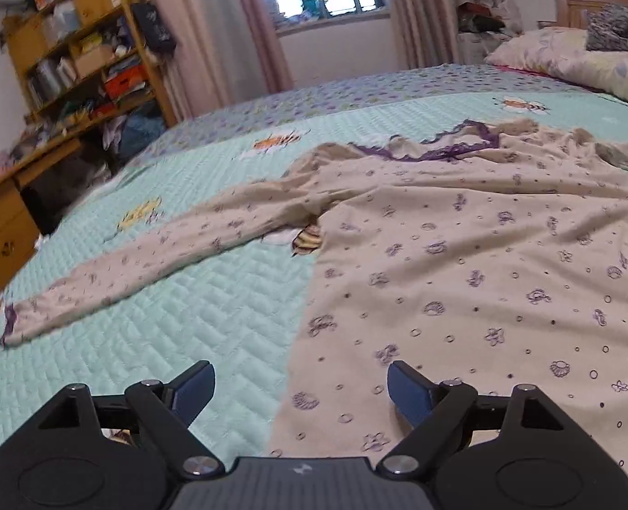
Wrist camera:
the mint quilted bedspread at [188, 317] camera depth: 23.8 cm
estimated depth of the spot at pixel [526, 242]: 23.5 cm
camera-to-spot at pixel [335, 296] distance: 21.8 cm
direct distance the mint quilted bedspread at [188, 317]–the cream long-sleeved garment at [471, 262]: 20.9 cm
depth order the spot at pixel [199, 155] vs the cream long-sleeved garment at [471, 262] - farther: the spot at pixel [199, 155]
